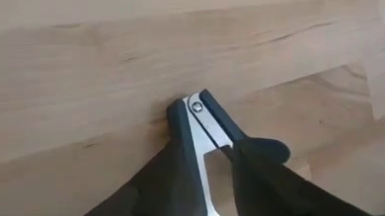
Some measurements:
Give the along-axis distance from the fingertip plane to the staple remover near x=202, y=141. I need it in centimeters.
2.9 centimeters along the approach axis.

